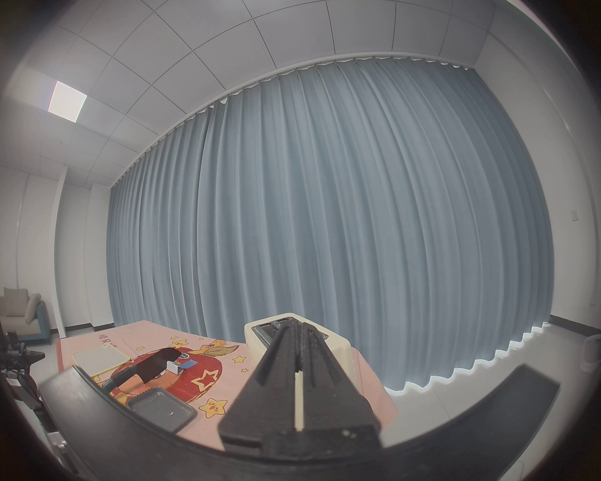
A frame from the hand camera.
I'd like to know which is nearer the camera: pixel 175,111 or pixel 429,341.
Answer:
Pixel 429,341.
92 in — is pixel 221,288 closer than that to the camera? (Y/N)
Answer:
Y.
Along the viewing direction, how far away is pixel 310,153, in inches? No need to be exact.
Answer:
About 41 in.
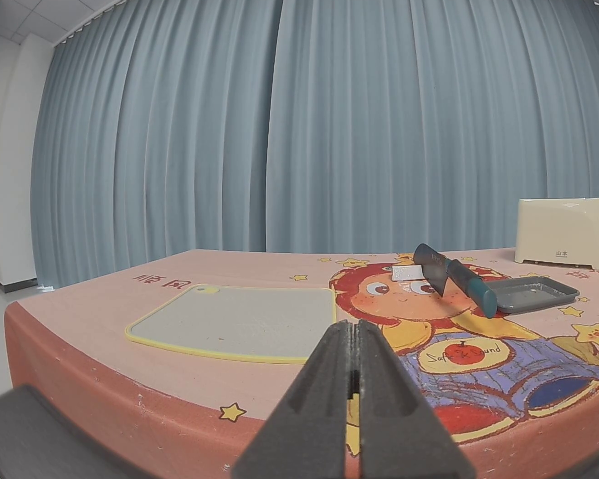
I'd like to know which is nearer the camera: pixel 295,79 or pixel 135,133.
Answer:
Pixel 295,79.
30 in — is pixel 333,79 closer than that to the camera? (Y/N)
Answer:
N.
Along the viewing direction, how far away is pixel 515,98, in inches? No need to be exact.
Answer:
About 32 in.
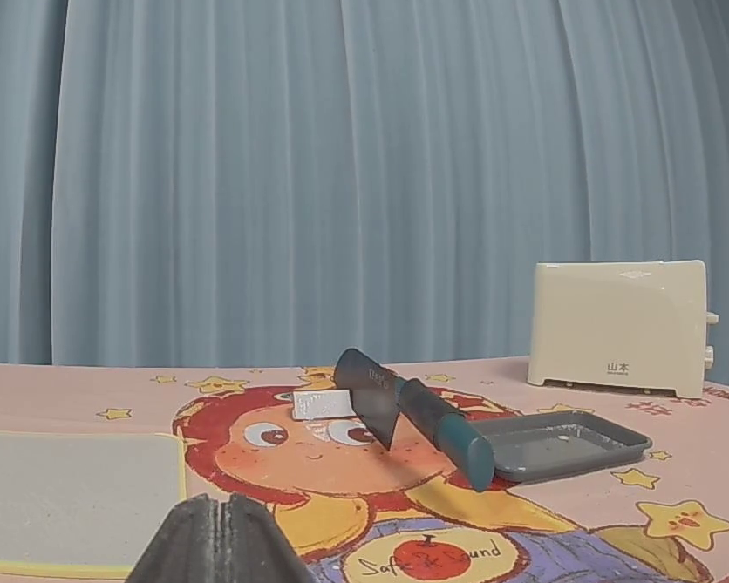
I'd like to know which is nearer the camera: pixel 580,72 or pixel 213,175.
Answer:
Pixel 213,175.
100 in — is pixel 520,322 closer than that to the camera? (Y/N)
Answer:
Y.
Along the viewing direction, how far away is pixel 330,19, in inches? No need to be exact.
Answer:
About 47 in.
